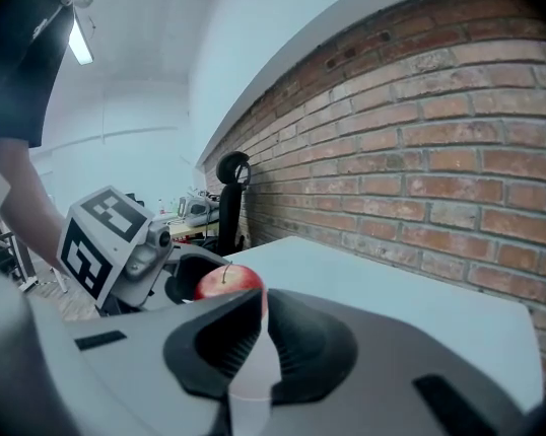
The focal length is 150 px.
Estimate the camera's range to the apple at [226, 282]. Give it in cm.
Somewhere near 15.2 centimeters.
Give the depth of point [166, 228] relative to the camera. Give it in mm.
Estimated at 148 millimeters.
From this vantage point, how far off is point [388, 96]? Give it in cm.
It's about 27.2 centimeters away.
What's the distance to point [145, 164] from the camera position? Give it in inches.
It's roughly 69.4 inches from the lens.
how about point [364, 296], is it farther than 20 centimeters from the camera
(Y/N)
Y.
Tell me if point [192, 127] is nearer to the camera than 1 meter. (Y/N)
N.
